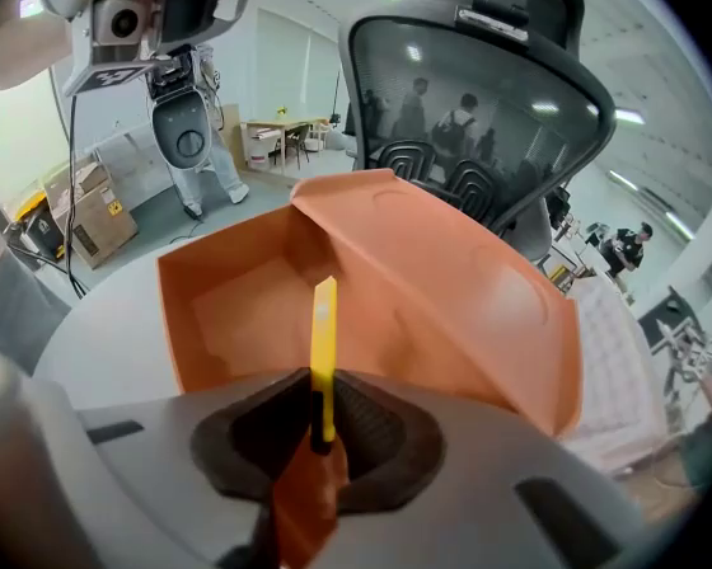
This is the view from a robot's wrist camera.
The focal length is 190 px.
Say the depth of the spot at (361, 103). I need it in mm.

Approx. 320 mm.

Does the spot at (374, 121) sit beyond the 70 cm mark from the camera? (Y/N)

N.

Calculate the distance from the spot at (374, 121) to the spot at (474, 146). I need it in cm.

Approx. 21.6 cm.

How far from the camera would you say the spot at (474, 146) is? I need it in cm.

Approx. 30.1 cm.

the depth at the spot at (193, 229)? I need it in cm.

Approx. 137.5 cm.

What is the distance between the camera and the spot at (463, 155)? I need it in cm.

Approx. 32.8 cm.

